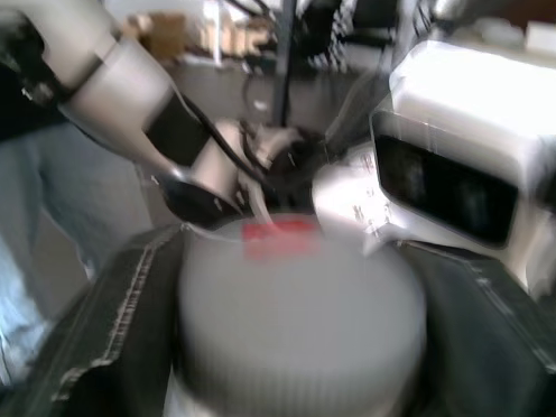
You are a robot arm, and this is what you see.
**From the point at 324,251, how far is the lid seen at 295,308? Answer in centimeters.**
Approximately 1.8 cm.

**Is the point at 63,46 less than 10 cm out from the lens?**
No.

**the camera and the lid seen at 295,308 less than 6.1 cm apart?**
No.

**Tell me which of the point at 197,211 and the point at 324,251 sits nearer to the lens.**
The point at 324,251.

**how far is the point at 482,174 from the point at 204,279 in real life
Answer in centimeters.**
Approximately 7.4 cm.

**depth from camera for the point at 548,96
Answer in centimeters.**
Approximately 10.6 cm.

